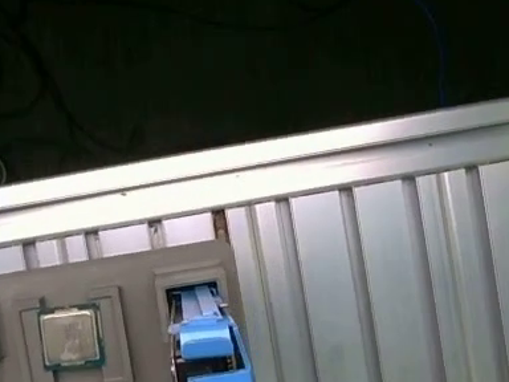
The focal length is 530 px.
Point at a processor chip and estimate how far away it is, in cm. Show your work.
Position in the image: (70, 336)
Endpoints: (67, 307), (74, 367)
Apparent span = √((74 − 67)² + (367 − 307)²) = 60 px
Actual span ≈ 3.6 cm
Depth = focal length × actual span / apparent span = 530 × 3.6 / 60 = 31.8 cm
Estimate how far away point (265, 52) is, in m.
1.15
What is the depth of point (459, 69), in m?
1.15
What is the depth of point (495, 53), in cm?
114.8
